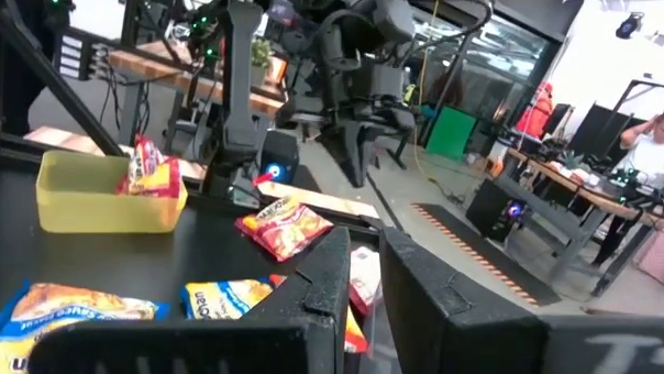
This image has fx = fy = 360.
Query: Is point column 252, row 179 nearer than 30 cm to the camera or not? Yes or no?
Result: No
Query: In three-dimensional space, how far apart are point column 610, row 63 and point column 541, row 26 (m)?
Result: About 1.118 m, straight-line.
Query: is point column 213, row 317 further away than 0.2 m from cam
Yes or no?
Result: Yes
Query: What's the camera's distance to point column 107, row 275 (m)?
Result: Maybe 0.451 m.
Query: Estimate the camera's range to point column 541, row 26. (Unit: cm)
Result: Close to 481.2 cm.
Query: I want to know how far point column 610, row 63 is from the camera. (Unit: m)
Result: It's about 4.067 m away.
